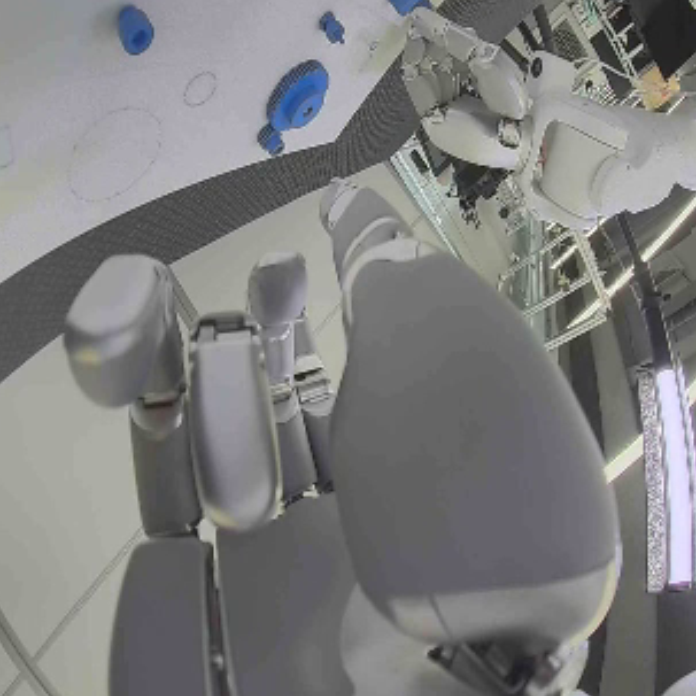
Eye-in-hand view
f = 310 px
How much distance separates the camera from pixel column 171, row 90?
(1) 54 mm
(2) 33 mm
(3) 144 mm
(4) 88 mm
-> 3
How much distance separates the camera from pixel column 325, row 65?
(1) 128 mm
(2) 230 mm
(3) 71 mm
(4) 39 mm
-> 2
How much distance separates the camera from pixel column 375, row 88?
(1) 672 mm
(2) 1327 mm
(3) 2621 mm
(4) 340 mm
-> 4
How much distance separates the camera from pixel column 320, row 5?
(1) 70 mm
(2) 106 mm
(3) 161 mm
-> 3
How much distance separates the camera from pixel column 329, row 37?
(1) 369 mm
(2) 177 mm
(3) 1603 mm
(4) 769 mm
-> 2
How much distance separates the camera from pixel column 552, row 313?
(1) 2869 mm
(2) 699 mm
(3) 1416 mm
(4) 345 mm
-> 1
